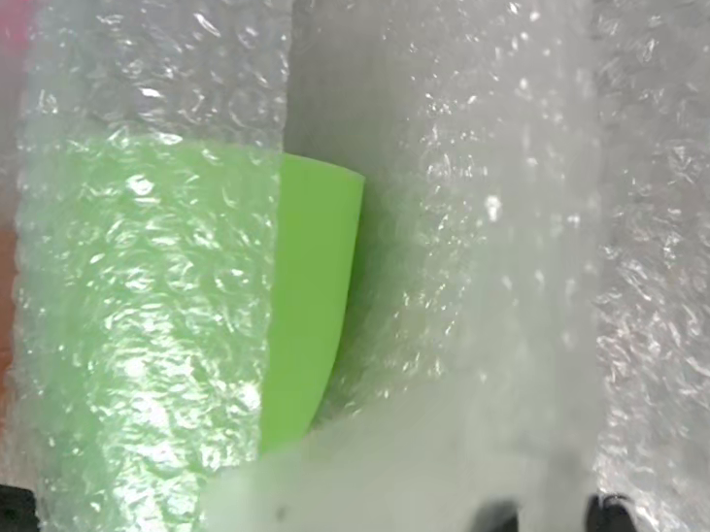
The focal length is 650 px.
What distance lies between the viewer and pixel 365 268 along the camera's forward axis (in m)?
0.217

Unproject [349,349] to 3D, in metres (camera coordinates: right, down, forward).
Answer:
(0.001, 0.024, 0.218)

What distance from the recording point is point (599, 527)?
0.287 ft

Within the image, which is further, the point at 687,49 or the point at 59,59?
the point at 59,59

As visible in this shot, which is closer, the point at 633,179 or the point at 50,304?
the point at 633,179

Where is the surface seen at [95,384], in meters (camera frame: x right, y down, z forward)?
(-0.057, 0.024, 0.182)

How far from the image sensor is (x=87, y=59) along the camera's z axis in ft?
0.571

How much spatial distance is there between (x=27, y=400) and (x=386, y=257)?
9.5cm

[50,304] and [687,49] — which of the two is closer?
[687,49]

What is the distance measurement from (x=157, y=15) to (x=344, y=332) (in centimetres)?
10.2

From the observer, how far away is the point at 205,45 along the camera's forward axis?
0.171 meters

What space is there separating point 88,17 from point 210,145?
40 mm

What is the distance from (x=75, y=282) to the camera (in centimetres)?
18.1

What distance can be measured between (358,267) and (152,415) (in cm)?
6.9

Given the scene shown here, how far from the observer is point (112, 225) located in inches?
6.90

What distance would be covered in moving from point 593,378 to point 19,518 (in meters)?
0.144

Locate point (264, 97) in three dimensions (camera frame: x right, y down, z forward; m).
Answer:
(-0.021, -0.040, 0.173)

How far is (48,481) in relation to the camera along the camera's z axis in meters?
0.197

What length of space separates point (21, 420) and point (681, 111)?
0.186m

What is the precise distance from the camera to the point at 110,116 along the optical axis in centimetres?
17.3

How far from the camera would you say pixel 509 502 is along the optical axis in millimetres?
177
